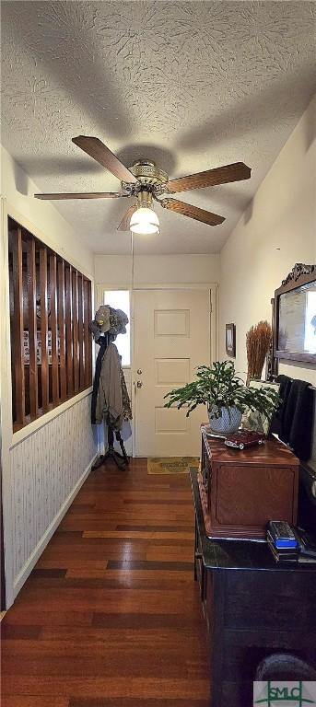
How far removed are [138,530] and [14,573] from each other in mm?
871

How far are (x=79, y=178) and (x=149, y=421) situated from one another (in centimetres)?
262

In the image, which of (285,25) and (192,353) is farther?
(192,353)

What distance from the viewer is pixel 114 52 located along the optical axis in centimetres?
111

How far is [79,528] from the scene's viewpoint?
7.91 feet

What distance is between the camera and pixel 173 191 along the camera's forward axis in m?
1.67

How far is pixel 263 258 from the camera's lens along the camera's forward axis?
2.01 meters

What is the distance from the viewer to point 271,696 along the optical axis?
3.40ft

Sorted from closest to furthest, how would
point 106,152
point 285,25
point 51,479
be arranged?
point 285,25 → point 106,152 → point 51,479

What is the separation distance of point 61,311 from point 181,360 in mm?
1629

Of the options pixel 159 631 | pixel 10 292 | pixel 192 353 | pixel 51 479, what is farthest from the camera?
pixel 192 353

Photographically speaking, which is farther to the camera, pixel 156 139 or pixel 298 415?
pixel 156 139

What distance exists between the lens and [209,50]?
1.11m

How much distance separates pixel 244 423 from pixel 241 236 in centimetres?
165

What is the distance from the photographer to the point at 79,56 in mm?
1129

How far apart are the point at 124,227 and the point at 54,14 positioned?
1126 millimetres

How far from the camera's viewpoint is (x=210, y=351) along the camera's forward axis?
151 inches

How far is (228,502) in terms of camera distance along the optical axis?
1126mm

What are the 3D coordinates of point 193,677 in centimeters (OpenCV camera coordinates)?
(14, 131, 135)

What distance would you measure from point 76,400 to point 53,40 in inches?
93.9

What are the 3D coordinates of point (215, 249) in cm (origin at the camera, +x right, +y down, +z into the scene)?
(61, -111, 359)

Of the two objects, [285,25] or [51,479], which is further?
[51,479]

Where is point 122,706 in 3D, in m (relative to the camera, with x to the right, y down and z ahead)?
(-0.13, 1.31, 1.24)
